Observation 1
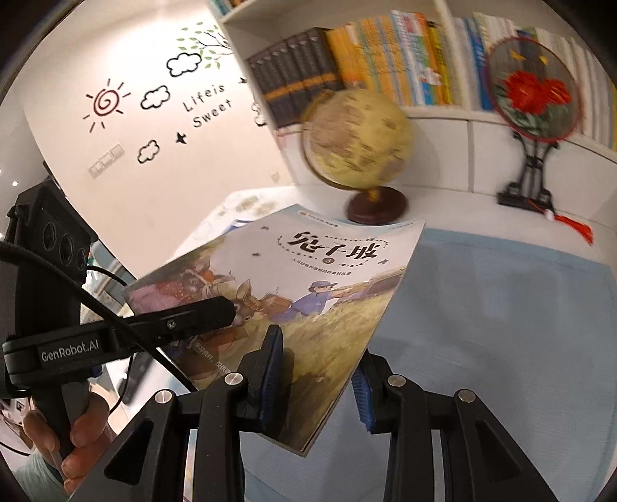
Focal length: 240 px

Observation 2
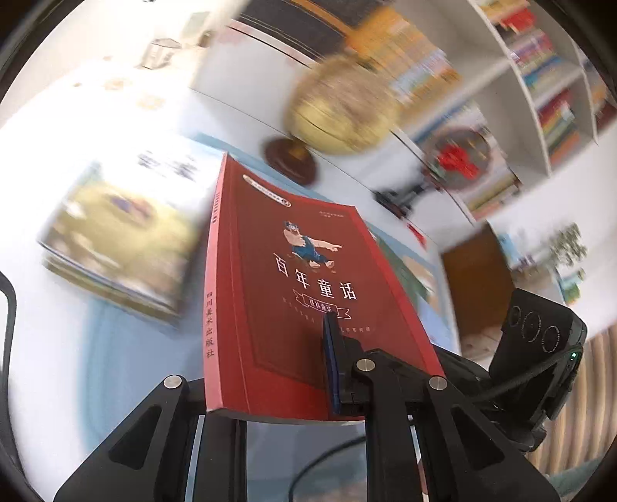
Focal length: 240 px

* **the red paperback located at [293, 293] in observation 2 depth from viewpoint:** 14.1 centimeters
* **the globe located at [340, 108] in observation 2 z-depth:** 28.9 centimeters
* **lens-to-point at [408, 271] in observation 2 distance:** 52.9 centimeters
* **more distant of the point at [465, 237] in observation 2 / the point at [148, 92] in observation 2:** The point at [465, 237] in observation 2
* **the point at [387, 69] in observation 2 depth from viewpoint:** 38.8 centimeters
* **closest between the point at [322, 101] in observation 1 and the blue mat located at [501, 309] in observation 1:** The blue mat located at [501, 309] in observation 1
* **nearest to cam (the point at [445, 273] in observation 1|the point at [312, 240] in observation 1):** The point at [312, 240] in observation 1
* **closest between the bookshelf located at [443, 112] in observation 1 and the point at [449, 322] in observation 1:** The point at [449, 322] in observation 1
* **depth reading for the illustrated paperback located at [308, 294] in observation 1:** 13.8 centimeters
